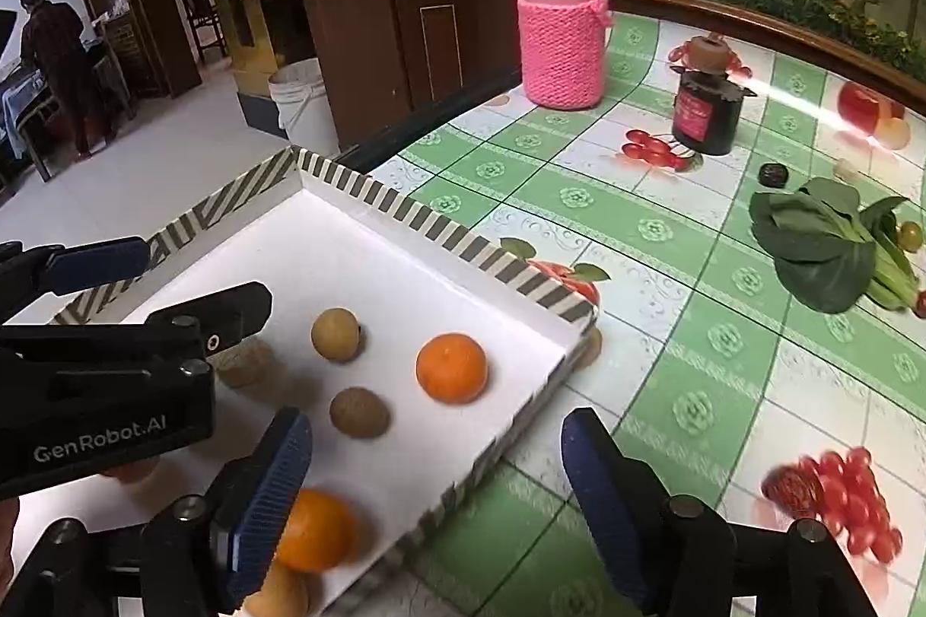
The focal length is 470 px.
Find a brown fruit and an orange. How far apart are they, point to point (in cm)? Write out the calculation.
Brown fruit: pixel (360, 413), depth ≈ 18.3 cm
Orange: pixel (453, 368), depth ≈ 19.0 cm
Offset across the image ≈ 4.1 cm
Depth offset = 19.0 − 18.3 = 0.7 cm
Straight-line distance = √(offset across the image² + depth offset²) = √(4.1² + 0.7²) = 4.2 cm
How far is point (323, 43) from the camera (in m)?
1.446
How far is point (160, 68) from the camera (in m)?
2.844
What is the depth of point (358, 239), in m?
0.277
